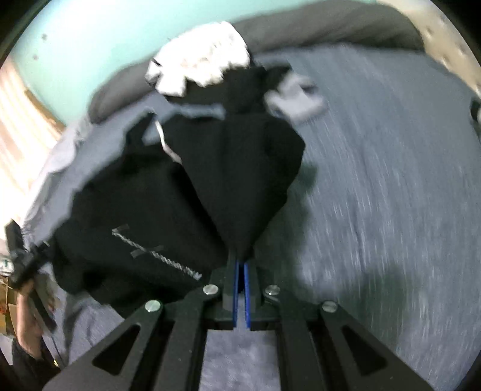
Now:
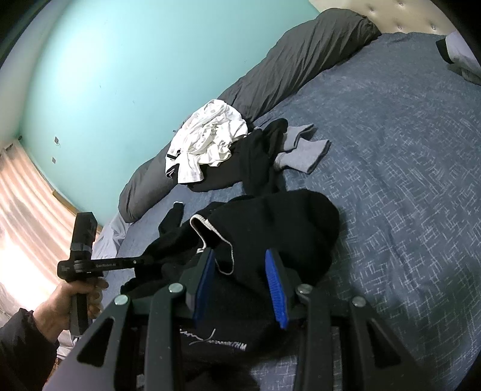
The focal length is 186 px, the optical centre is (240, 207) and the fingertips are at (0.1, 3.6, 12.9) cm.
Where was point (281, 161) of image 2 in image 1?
[270, 98]
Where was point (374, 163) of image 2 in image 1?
[362, 144]
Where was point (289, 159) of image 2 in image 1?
[280, 101]
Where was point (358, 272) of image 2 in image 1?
[315, 230]
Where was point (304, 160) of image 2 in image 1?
[295, 108]
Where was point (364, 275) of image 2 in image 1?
[320, 236]
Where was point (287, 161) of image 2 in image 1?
[277, 103]
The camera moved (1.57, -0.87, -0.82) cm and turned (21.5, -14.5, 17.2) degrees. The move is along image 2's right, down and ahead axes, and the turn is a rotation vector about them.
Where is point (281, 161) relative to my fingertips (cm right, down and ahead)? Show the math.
Match in image 1: (270, 98)
Lens distortion: too large to triangulate
Estimated depth ≈ 32.9 cm
Right of the camera ≈ 7.6 cm
Down from the camera ≈ -8.4 cm
From the fingertips = (right, down, depth) - fingertips = (7.6, -8.4, 32.9) - (0.1, 3.6, 12.9) = (7.5, -12.0, 20.0) cm
Between the fingers? no
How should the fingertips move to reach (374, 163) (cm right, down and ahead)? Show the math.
Match in image 1: (362, 144)
Lens distortion: too large to triangulate
Estimated depth ≈ 19.0 cm
Right of the camera ≈ 17.4 cm
Down from the camera ≈ -5.7 cm
From the fingertips = (right, down, depth) - fingertips = (17.4, -5.7, 19.0) - (0.1, 3.6, 12.9) = (17.3, -9.3, 6.1) cm
Between the fingers? no
